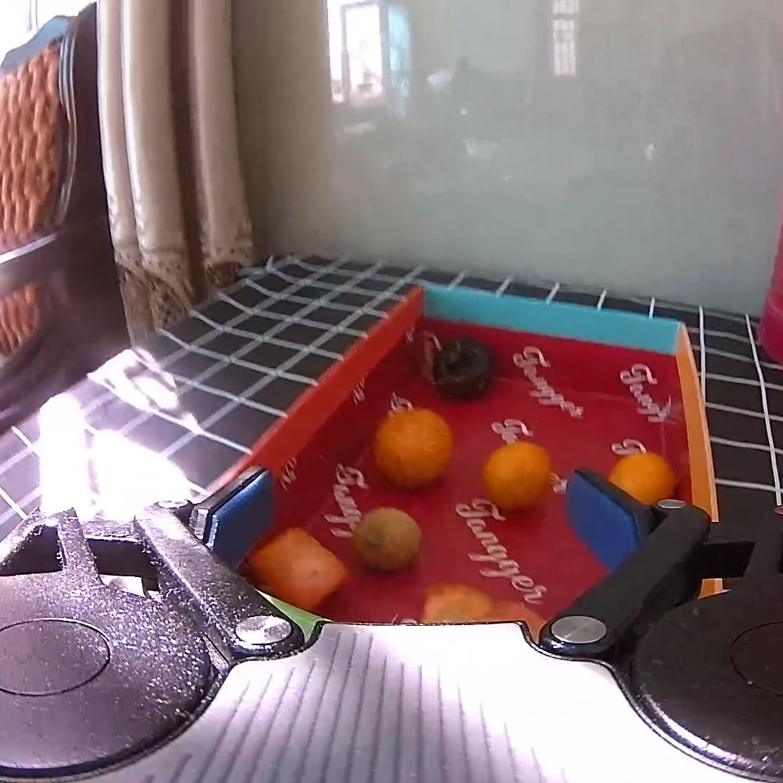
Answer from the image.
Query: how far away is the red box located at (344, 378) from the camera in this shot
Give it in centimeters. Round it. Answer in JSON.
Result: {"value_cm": 26}
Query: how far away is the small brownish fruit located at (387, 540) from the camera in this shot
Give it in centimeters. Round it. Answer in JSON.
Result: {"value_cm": 20}
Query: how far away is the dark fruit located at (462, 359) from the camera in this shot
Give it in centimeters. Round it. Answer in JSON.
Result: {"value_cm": 32}
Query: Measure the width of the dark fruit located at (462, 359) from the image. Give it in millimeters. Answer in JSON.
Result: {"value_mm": 38}
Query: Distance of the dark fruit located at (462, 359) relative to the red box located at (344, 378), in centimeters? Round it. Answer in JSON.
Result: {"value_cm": 9}
